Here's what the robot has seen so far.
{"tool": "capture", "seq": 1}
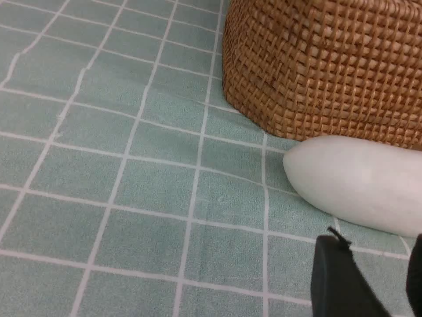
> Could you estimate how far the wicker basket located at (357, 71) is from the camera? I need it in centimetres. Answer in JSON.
{"result_cm": 26.2}
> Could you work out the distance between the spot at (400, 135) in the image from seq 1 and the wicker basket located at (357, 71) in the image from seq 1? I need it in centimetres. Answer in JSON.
{"result_cm": 7.4}
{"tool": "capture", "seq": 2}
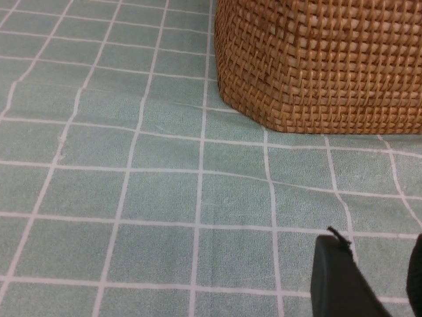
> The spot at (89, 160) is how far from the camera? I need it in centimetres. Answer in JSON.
{"result_cm": 26.1}
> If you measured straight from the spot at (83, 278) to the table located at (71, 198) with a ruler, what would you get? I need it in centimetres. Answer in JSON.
{"result_cm": 5.4}
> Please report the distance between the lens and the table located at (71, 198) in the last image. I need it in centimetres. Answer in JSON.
{"result_cm": 23.8}
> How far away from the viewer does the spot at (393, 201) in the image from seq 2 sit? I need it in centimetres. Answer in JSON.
{"result_cm": 26.3}
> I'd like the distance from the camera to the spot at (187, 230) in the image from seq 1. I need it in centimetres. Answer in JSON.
{"result_cm": 22.6}
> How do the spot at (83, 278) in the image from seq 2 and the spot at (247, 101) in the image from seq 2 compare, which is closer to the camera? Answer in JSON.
{"result": "spot at (83, 278) in the image from seq 2"}
